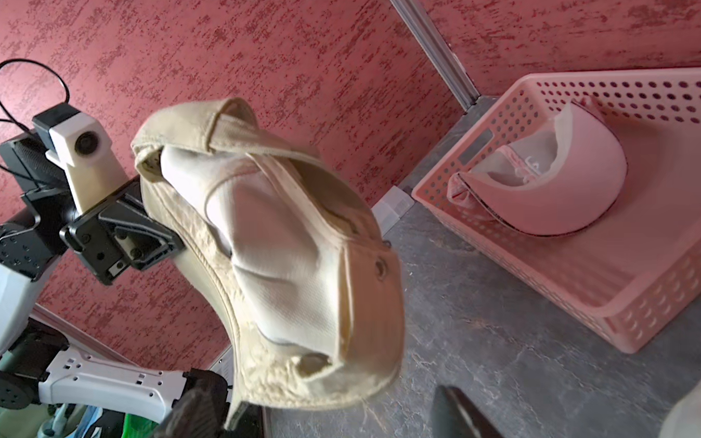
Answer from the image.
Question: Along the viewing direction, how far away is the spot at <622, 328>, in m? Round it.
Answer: Its depth is about 0.31 metres.

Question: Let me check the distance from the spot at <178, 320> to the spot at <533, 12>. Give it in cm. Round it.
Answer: It's about 92 centimetres.

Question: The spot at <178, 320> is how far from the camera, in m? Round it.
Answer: The camera is 0.83 metres from the spot at <178, 320>.

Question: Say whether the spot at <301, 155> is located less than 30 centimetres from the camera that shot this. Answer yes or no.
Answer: Yes.

